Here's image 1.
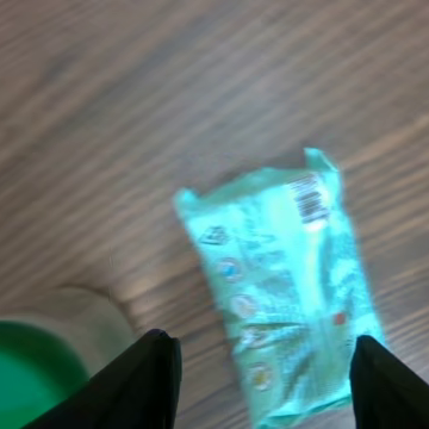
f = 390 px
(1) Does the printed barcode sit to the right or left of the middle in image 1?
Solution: right
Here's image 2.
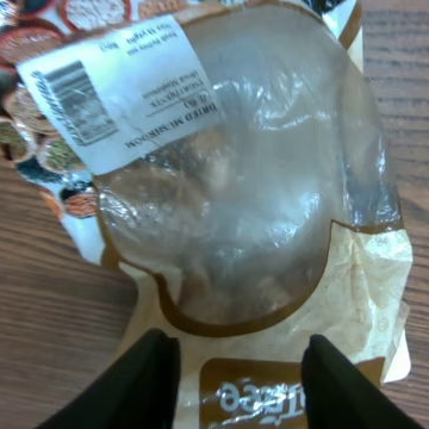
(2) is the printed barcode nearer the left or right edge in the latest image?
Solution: left
